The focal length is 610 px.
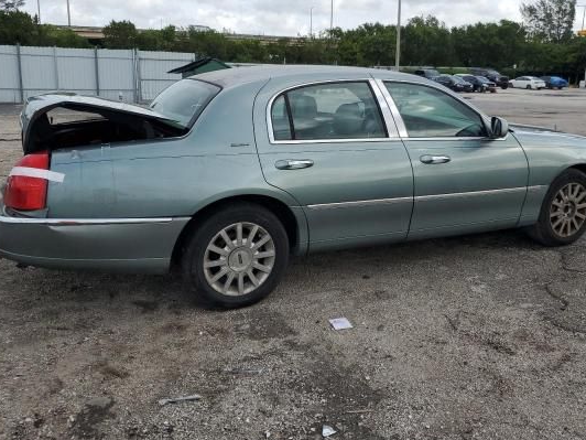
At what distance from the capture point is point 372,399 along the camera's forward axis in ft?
9.97

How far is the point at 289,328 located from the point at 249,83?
5.34 feet

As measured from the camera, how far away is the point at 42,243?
3.50 m

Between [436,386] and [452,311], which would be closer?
[436,386]

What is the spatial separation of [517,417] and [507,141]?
8.36 feet

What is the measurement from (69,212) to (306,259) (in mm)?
2152

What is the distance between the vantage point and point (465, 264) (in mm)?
4992

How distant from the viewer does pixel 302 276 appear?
470cm

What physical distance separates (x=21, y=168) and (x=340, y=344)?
2113mm

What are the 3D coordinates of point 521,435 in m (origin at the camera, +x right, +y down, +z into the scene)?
(1.03, 0.97, 2.78)

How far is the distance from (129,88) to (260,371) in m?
25.7

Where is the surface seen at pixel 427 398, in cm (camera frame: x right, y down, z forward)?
(67, 88, 305)

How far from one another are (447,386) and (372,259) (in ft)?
6.58

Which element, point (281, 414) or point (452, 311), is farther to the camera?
point (452, 311)

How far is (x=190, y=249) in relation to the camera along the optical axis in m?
3.77

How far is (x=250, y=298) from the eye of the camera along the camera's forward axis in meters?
4.03

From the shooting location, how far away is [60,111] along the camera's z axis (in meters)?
3.77

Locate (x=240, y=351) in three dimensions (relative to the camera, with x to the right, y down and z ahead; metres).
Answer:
(-0.30, 0.75, 3.51)

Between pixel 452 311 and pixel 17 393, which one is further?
pixel 452 311

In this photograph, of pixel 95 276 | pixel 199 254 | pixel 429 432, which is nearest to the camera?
pixel 429 432

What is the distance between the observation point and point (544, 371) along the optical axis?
10.9 ft

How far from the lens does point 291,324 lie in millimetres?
3860

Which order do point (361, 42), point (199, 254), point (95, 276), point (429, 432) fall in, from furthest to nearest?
1. point (361, 42)
2. point (95, 276)
3. point (199, 254)
4. point (429, 432)
